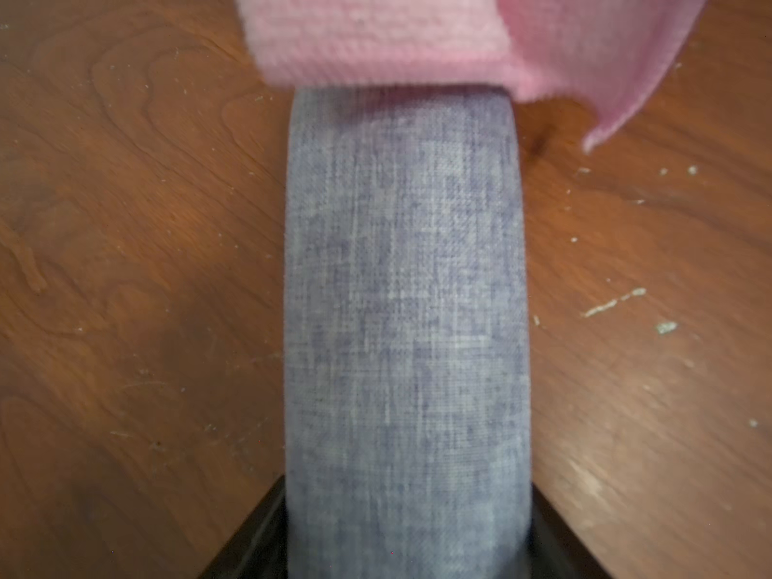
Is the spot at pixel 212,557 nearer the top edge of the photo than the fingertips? no
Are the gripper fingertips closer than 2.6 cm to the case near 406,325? no
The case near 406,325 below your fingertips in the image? no
